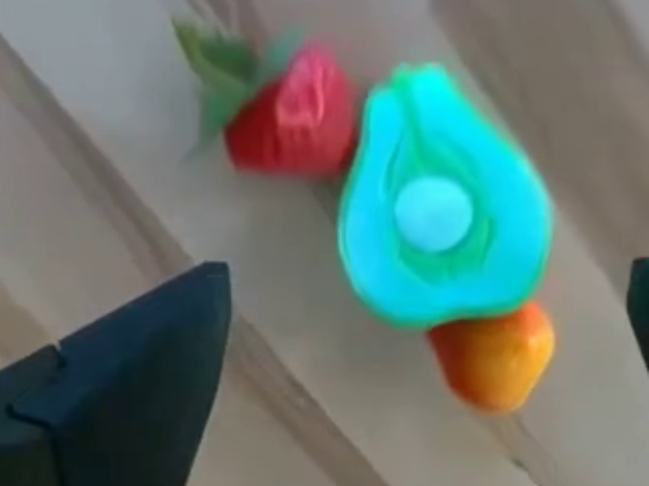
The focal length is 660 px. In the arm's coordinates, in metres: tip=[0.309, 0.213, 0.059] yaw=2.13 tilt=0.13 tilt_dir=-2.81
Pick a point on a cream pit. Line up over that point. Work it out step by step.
Cream pit: pixel (441, 219)
Spot straight below the gripper: (423, 217)
Error right in the picture: about 0.004 m
Error up in the picture: about 0.000 m
Picture right, in the arm's axes = (cos(yaw), sin(yaw)) = (cos(2.13), sin(2.13)) = (-0.531, 0.848)
Picture up, in the arm's axes = (-sin(yaw), cos(yaw)) = (-0.848, -0.531)
Move = error right * picture right + error up * picture up = 0.004 * (-0.531, 0.848) + 0.000 * (-0.848, -0.531) = (-0.002, 0.003) m
Target = tip + move = (0.309, 0.213) + (-0.002, 0.003) = (0.307, 0.216) m
Length of the move = sqrt((-0.002)^2 + 0.003^2) = 0.004 m
Lined up before moving (within 0.02 m)? 0.004 < 0.02, so yes
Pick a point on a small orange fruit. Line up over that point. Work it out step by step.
Small orange fruit: pixel (489, 356)
Spot straight below the gripper: (423, 217)
Error right in the picture: about 0.016 m
Error up in the picture: about -0.033 m
Picture right, in the arm's axes = (cos(yaw), sin(yaw)) = (cos(2.13), sin(2.13)) = (-0.531, 0.848)
Picture up, in the arm's axes = (-sin(yaw), cos(yaw)) = (-0.848, -0.531)
Move = error right * picture right + error up * picture up = 0.016 * (-0.531, 0.848) + (-0.033) * (-0.848, -0.531) = (0.019, 0.031) m
Target = tip + move = (0.309, 0.213) + (0.019, 0.031) = (0.328, 0.244) m
Length of the move = sqrt(0.019^2 + 0.031^2) = 0.036 m
Lined up before moving (within 0.02 m)? 0.036 >= 0.02, so no
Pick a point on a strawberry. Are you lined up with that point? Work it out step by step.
Strawberry: pixel (288, 111)
Spot straight below the gripper: (423, 217)
Error right in the picture: about -0.028 m
Error up in the picture: about 0.025 m
Picture right, in the arm's axes = (cos(yaw), sin(yaw)) = (cos(2.13), sin(2.13)) = (-0.531, 0.848)
Picture up, in the arm's axes = (-sin(yaw), cos(yaw)) = (-0.848, -0.531)
Move = error right * picture right + error up * picture up = -0.028 * (-0.531, 0.848) + 0.025 * (-0.848, -0.531) = (-0.006, -0.037) m
Target = tip + move = (0.309, 0.213) + (-0.006, -0.037) = (0.303, 0.176) m
Length of the move = sqrt((-0.006)^2 + (-0.037)^2) = 0.037 m
Lined up (within 0.02 m)? 0.037 >= 0.02, so no
